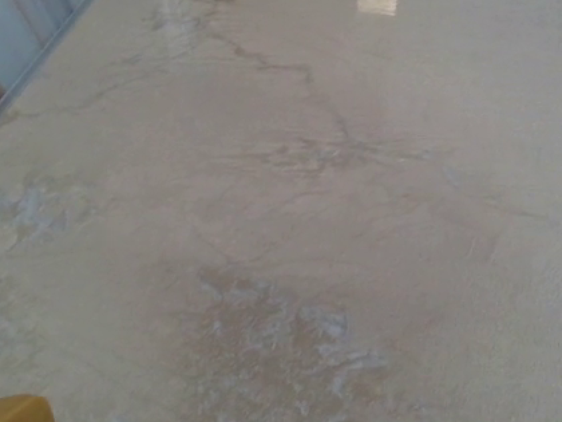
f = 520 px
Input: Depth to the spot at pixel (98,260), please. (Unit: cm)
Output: 25.2 centimetres
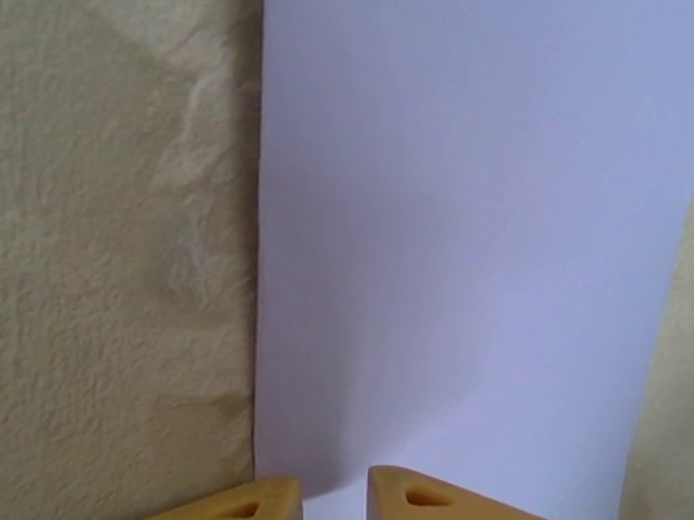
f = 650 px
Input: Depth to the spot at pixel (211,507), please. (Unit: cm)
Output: 7.8 centimetres
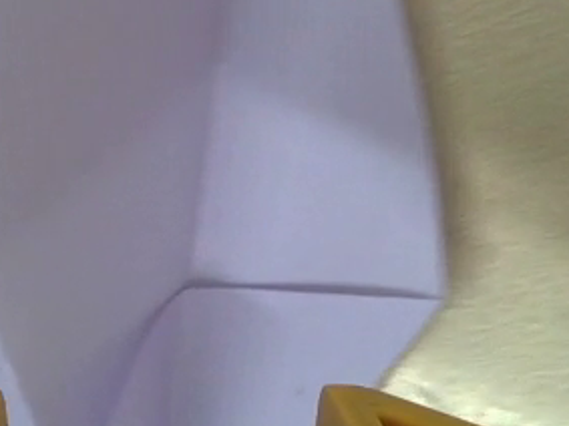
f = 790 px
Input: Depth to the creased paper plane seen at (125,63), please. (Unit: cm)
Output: 12.7 centimetres
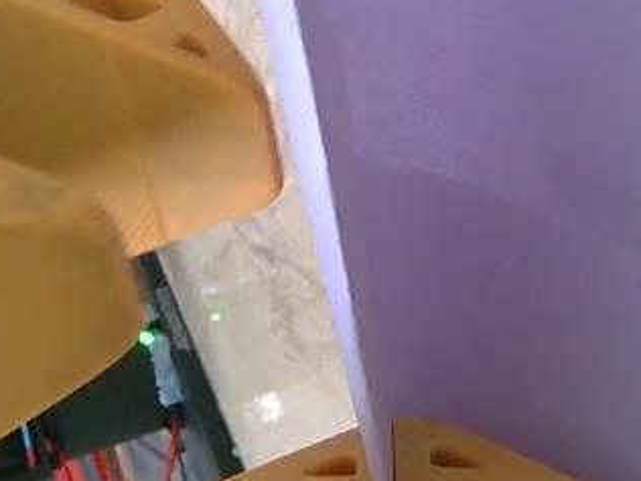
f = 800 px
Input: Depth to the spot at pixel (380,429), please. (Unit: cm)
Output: 7.3 centimetres
